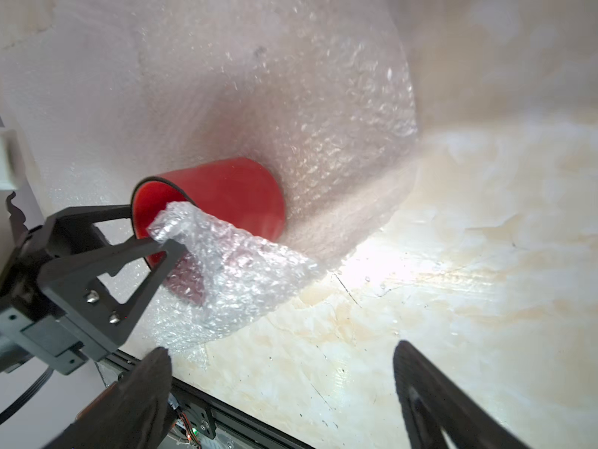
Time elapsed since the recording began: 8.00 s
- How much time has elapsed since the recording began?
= 8.00 s
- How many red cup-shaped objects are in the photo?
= One
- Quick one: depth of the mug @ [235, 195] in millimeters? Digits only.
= 174
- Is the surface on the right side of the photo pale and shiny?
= Yes, the surface on the right is pale and reflects the light.
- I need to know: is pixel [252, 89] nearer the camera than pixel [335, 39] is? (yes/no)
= No.
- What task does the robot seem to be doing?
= It seems to be wrapping a red cup in bubble wrap.
